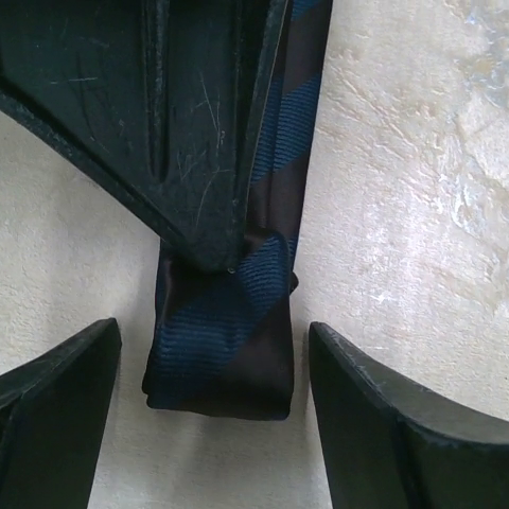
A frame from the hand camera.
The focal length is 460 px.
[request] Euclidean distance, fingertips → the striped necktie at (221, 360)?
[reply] approx. 2.7 centimeters
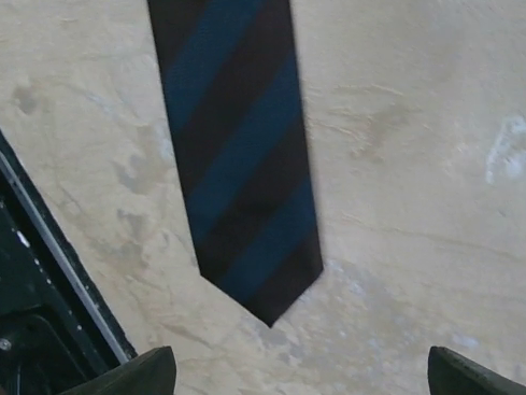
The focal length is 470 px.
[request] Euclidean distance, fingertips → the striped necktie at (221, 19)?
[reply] approx. 14.9 centimeters
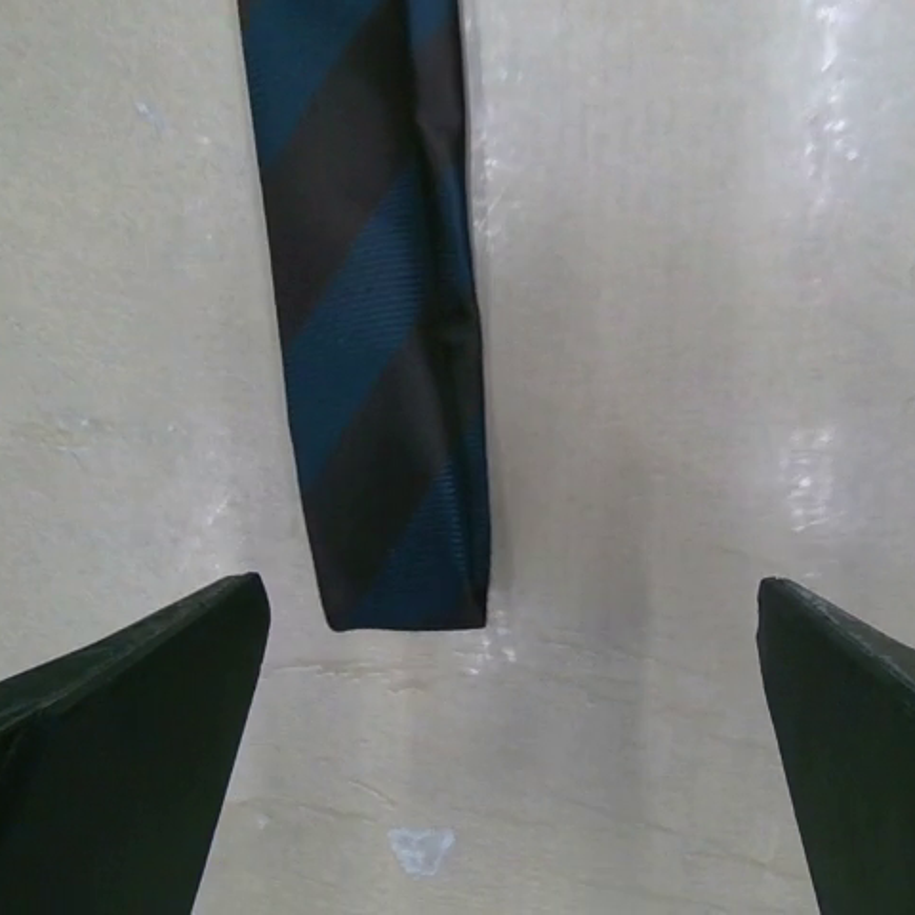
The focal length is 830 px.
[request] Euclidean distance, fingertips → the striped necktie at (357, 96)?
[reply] approx. 11.2 centimeters
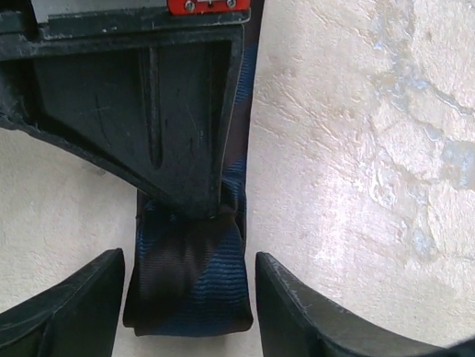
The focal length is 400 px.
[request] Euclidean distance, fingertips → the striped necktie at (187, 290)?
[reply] approx. 1.6 centimeters
